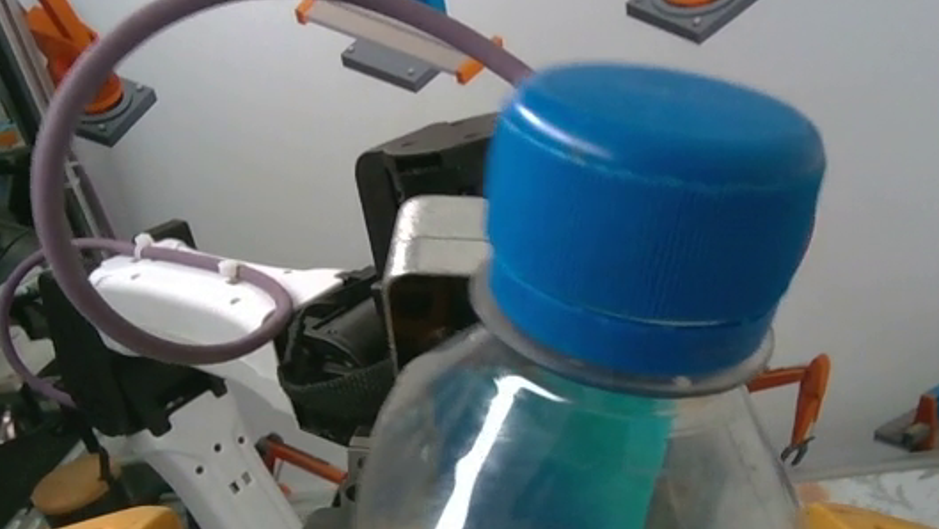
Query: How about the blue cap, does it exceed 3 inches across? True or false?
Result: false
